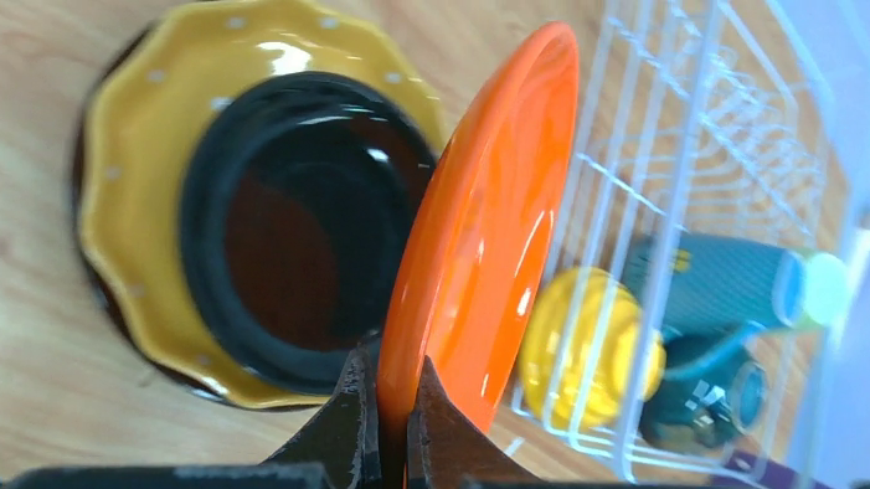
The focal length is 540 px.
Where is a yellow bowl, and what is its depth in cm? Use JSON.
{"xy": [618, 353], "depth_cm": 35.0}
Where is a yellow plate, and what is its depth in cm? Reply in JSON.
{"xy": [224, 44], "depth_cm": 23.7}
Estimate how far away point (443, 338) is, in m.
0.17
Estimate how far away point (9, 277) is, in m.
0.22
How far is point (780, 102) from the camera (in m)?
0.64
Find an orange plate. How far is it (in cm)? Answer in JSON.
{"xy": [479, 242], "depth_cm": 18.1}
